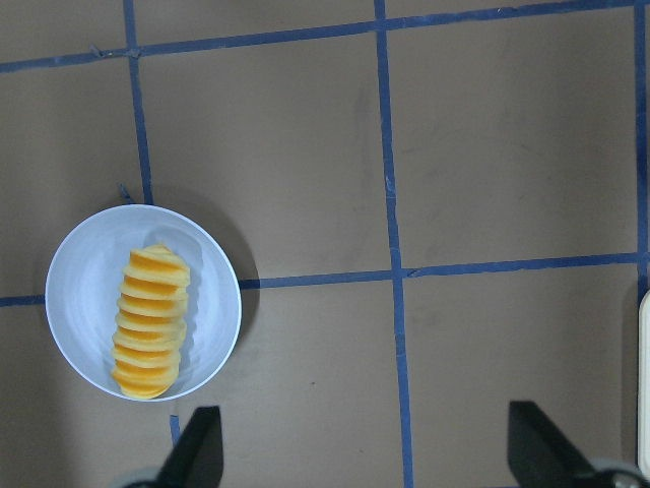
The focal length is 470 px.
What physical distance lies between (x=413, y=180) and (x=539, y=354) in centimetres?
21.7

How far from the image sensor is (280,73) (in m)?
0.457

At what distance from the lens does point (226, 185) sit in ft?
1.558

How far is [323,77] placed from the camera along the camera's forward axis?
0.456 metres

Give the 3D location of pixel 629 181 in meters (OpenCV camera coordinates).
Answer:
(0.289, -0.060, 0.450)

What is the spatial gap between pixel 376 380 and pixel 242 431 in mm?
155

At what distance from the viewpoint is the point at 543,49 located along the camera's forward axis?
1.443ft

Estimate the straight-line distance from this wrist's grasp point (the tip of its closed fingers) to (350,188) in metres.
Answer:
0.327

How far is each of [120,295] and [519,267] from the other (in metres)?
0.408

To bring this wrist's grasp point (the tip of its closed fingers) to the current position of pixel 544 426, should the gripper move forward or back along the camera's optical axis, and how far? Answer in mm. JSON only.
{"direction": "back", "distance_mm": 33}

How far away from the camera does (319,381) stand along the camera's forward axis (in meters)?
0.494

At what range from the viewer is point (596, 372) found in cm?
47.5

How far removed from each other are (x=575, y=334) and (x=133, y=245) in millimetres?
457

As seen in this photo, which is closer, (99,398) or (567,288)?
(567,288)

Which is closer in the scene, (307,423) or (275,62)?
(275,62)

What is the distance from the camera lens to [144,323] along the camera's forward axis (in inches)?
17.76

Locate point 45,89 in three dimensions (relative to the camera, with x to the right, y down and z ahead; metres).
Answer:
(-0.284, -0.155, 0.473)

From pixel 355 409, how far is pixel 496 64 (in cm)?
36.9

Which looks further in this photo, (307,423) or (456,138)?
(307,423)

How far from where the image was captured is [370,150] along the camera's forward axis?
461mm

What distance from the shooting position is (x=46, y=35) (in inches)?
18.35

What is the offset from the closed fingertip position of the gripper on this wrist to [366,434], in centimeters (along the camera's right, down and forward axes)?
(2.9, 14.3, 33.8)

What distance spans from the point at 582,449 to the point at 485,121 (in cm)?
35.0

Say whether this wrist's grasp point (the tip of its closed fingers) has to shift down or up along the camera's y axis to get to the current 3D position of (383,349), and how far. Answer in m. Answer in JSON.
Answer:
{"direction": "down", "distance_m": 0.050}

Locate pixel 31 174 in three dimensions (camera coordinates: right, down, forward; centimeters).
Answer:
(-30.5, -7.2, 48.6)
